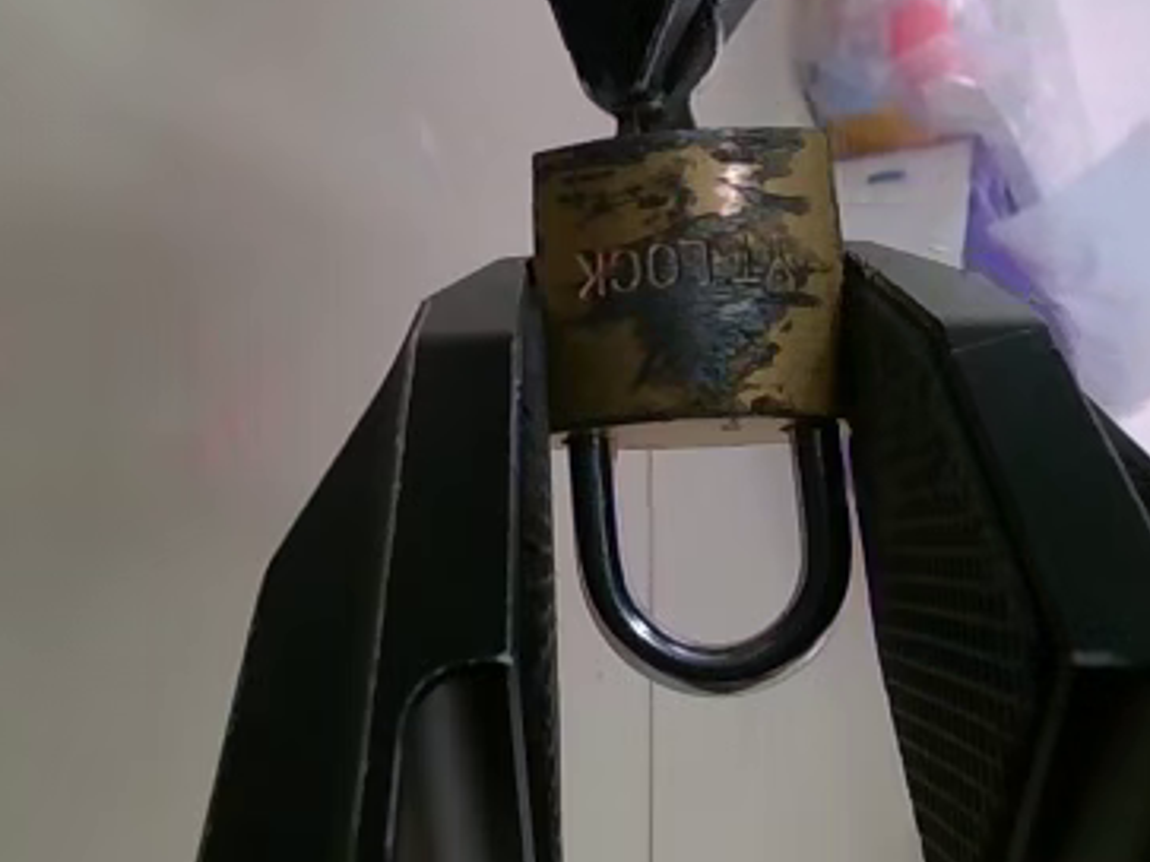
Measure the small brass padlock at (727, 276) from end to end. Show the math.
True span ≈ 2.3 cm
Endpoints: (537, 287), (841, 270)
Apparent span = √((841 − 537)² + (287 − 270)²) = 304 px
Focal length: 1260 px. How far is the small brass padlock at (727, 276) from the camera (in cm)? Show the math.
Distance from the camera = focal length × true span ÷ apparent span = 1260 × 2.3 ÷ 304 = 9.5 cm
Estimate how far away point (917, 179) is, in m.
0.476
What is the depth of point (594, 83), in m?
0.108
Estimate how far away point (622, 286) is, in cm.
9.3
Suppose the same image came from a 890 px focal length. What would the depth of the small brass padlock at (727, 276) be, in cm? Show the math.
Distance from the camera = focal length × true span ÷ apparent span = 890 × 2.3 ÷ 304 = 6.7 cm
